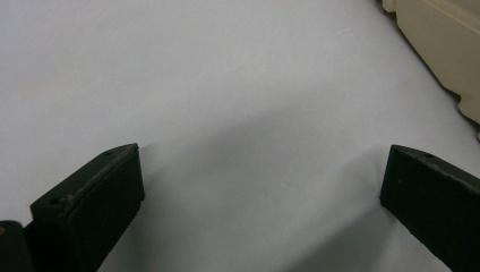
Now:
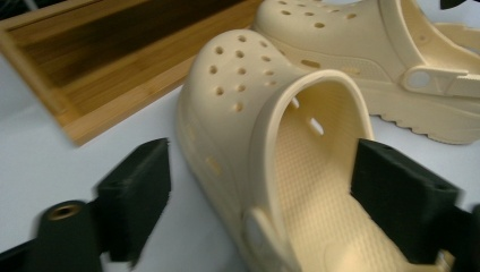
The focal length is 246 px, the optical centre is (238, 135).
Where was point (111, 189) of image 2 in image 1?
on the gripper
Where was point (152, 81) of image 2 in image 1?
out of view
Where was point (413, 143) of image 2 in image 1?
out of view
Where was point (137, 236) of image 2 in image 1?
on the gripper
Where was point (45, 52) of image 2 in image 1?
out of view
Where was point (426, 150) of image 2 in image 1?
out of view
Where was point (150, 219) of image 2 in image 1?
on the gripper
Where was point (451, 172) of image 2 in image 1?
out of view
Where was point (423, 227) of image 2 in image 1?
on the gripper
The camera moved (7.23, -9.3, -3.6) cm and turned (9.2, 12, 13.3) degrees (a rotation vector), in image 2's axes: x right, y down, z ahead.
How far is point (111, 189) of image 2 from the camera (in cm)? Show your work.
Same point in image 1: it moves with the camera, so can't triangulate
Depth ~ 6.5 cm
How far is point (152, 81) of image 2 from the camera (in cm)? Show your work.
Same point in image 1: out of view, so can't triangulate
Depth ~ 25.3 cm
